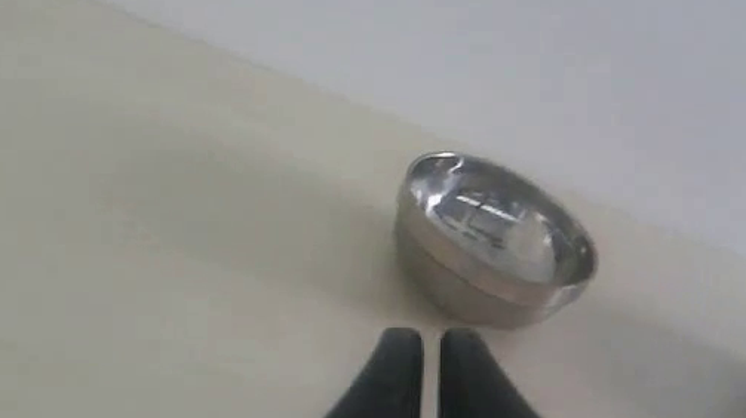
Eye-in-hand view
**Question:** Quick one: is the steel bowl at (522, 243) under 7 cm wide? Return a boolean.
**Answer:** false

**Question:** what depth is the steel bowl at (522, 243) at
In cm, please.
**Answer:** around 50.3 cm

